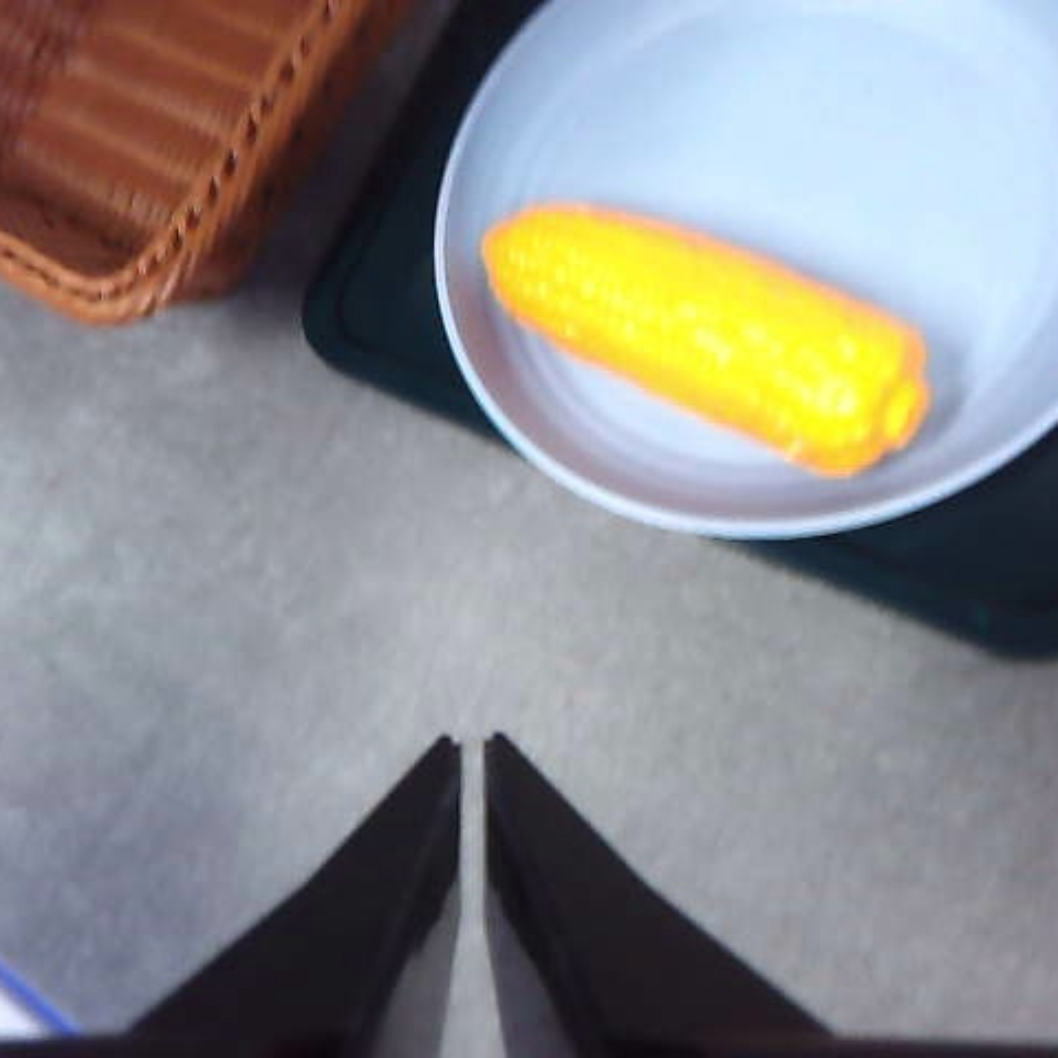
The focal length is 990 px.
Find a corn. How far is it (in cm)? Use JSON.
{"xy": [704, 336], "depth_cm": 25.9}
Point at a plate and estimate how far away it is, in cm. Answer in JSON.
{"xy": [803, 111], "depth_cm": 30.8}
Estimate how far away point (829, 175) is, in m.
0.302
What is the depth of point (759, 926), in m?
0.264
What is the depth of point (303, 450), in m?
0.345
